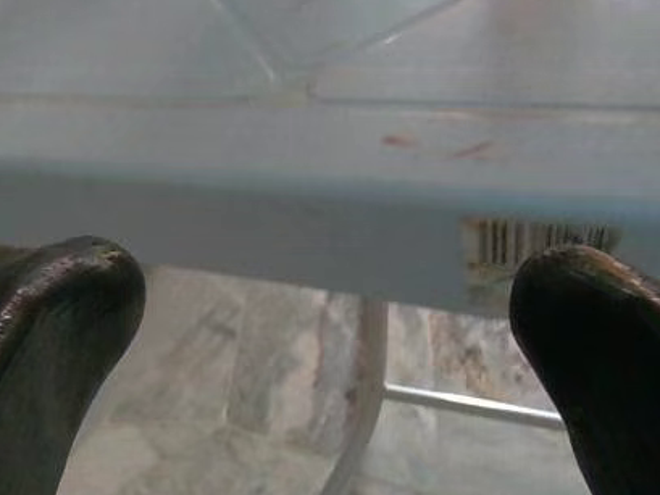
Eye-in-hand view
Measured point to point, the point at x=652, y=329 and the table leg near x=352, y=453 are 86.3 cm apart.
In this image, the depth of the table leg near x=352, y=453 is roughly 89.6 cm.
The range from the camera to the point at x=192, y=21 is 23.5 cm.
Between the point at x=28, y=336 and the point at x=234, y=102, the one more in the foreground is the point at x=28, y=336.
